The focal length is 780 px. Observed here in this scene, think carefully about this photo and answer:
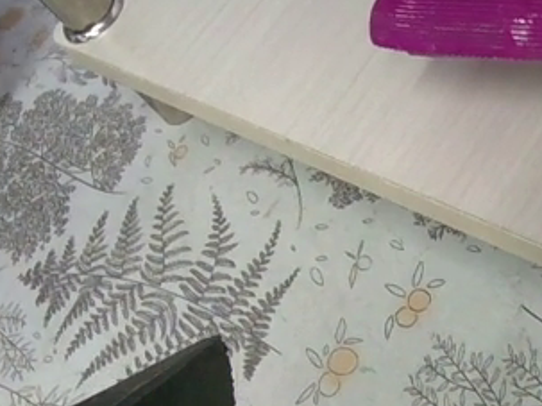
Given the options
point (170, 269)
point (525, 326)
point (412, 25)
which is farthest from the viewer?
point (170, 269)

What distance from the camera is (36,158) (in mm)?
459

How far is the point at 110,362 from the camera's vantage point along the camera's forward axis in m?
0.352

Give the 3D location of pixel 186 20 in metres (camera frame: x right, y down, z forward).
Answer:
(-0.032, -0.074, 0.338)

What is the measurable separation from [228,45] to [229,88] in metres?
0.023

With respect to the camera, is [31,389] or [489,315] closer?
[489,315]

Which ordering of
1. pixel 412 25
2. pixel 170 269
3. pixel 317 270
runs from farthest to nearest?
1. pixel 170 269
2. pixel 317 270
3. pixel 412 25

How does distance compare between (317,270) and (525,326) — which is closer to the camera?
(525,326)

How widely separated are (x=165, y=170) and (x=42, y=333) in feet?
0.308

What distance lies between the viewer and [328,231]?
1.075 ft

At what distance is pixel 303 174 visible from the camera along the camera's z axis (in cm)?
35.2

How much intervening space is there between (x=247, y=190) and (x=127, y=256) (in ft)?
0.213

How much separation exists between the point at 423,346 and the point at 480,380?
0.088 feet

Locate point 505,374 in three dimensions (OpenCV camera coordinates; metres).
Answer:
(0.079, 0.059, 0.253)

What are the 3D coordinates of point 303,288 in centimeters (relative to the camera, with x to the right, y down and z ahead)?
(1.4, 3.5, 31.8)

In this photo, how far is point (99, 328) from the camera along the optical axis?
14.39 inches

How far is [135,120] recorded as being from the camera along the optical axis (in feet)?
1.426

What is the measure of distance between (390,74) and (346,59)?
0.069 ft

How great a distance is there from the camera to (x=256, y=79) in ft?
0.975

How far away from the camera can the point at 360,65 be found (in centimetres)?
27.3

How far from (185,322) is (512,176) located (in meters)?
0.173

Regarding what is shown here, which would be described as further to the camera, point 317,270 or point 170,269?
point 170,269

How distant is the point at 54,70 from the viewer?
0.499m
